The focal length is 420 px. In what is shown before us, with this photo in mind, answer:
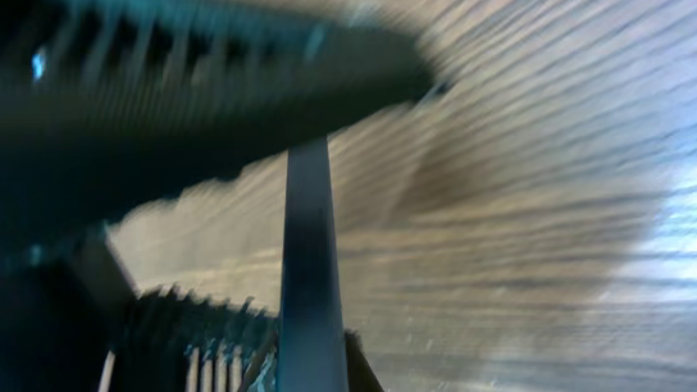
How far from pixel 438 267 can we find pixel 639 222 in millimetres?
89

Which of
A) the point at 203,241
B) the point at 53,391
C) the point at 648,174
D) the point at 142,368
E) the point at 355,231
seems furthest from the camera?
the point at 203,241

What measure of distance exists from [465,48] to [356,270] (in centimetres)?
14.1

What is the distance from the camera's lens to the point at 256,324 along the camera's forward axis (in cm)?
13.6

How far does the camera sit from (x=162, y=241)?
0.473 meters

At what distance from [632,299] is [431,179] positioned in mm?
104

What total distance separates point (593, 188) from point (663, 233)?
0.093 ft

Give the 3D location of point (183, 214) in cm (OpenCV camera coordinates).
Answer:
(-17.9, 2.0, 44.0)

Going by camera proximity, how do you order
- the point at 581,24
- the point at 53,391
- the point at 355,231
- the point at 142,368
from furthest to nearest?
the point at 355,231
the point at 581,24
the point at 142,368
the point at 53,391

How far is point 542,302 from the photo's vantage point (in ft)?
0.599

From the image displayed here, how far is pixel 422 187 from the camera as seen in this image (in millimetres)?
233

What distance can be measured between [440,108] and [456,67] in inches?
0.90

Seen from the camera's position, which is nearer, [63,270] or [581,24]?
[63,270]

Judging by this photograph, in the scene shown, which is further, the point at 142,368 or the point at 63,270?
the point at 142,368

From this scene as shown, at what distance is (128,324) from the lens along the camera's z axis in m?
0.133

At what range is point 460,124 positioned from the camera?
0.726 ft

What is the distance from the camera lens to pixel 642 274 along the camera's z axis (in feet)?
0.527

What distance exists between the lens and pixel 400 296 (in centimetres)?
23.4

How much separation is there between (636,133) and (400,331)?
0.143 metres

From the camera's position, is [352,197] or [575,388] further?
[352,197]

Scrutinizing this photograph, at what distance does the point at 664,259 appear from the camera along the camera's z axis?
15.7 centimetres

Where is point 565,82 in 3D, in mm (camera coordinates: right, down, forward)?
(95, -50, 188)

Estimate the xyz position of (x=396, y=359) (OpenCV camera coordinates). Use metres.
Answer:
(0.026, 0.090, 0.230)
